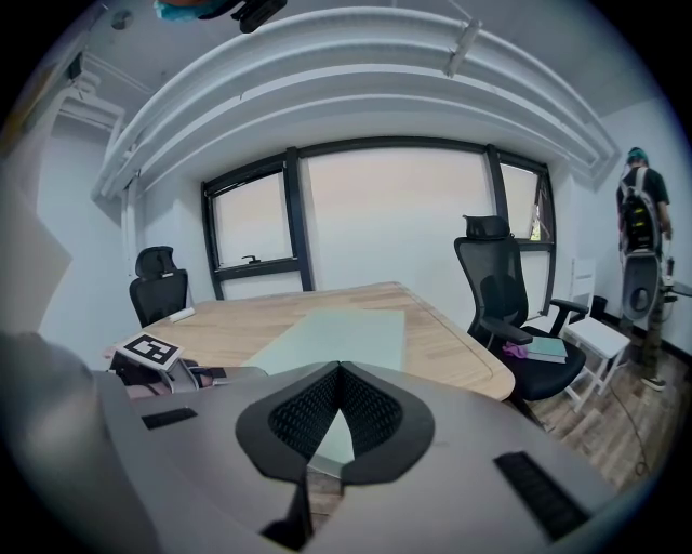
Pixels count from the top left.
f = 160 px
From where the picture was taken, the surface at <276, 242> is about forty-six inches away.
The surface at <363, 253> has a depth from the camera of forty-five inches.
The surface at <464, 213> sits forty inches from the camera.
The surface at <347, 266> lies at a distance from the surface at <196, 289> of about forty-seven inches.
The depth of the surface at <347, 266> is forty-six inches.
